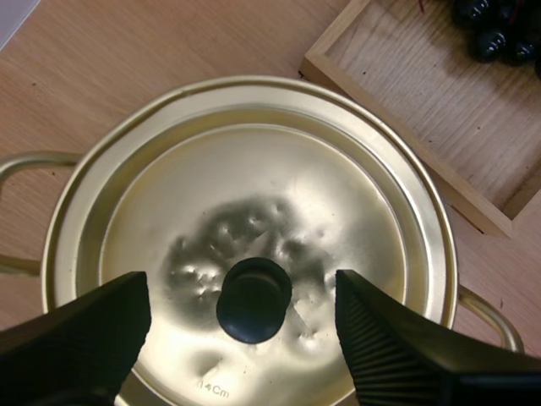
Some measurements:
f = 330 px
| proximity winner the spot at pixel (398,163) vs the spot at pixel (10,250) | the spot at pixel (398,163) |
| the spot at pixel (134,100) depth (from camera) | 8.0 inches |
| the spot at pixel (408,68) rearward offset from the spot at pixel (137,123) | 2.7 inches |
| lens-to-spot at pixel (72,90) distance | 7.9 inches |
